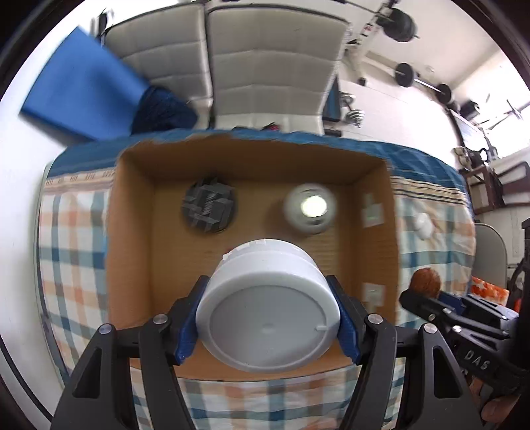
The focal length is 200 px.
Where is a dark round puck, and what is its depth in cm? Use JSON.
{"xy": [209, 210], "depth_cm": 26.6}
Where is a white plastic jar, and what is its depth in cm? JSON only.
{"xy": [268, 306], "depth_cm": 8.0}
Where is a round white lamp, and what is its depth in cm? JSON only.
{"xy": [310, 210], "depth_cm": 25.4}
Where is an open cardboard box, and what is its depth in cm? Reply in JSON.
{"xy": [132, 232], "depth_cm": 22.4}
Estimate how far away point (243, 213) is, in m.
0.302
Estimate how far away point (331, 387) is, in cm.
27.8
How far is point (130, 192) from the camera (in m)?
0.215
